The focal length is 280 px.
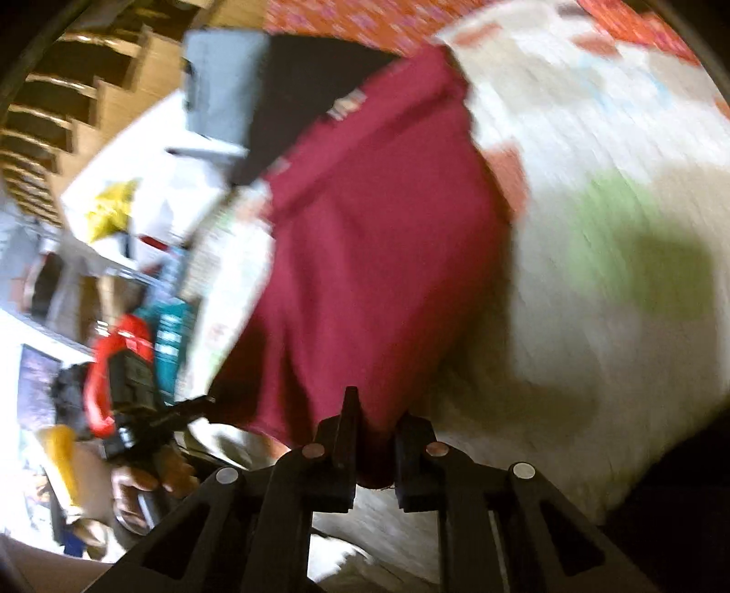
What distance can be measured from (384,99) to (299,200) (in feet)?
0.67

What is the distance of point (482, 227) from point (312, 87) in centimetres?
56.0

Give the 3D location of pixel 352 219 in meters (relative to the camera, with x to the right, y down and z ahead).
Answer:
(-0.014, -0.105, 0.270)

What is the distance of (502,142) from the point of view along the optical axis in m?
0.18

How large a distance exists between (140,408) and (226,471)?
0.22m

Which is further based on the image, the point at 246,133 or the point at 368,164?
the point at 246,133

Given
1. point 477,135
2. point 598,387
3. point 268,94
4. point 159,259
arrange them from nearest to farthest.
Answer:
1. point 598,387
2. point 477,135
3. point 268,94
4. point 159,259

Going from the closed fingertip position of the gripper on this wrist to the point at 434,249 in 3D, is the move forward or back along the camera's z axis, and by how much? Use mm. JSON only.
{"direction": "forward", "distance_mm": 58}

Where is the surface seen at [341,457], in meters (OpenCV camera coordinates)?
(-0.008, 0.041, 0.079)

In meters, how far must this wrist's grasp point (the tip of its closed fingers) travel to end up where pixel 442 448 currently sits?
0.05

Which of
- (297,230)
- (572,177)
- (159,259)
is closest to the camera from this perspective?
(572,177)

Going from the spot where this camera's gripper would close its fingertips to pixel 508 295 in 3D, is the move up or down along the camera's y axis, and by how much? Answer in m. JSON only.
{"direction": "up", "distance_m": 0.053}

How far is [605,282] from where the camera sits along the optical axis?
10.3cm

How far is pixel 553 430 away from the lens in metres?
0.10

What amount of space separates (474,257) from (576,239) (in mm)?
66

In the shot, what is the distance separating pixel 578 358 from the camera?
0.11m

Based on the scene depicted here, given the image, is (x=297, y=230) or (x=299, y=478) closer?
(x=299, y=478)

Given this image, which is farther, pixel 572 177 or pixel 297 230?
pixel 297 230

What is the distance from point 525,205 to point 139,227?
101.2cm

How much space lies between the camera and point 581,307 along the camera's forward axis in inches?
4.34

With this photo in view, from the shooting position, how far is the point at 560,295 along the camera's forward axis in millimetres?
121

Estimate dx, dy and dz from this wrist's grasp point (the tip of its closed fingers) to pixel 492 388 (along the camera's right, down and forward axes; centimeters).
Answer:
(6.4, -0.3, 0.5)

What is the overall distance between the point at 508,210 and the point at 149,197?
0.98 metres

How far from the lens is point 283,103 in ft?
1.60

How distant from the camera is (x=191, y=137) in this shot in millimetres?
677

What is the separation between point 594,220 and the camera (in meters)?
0.11

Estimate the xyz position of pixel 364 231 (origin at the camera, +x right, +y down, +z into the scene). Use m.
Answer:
(-0.002, -0.084, 0.249)
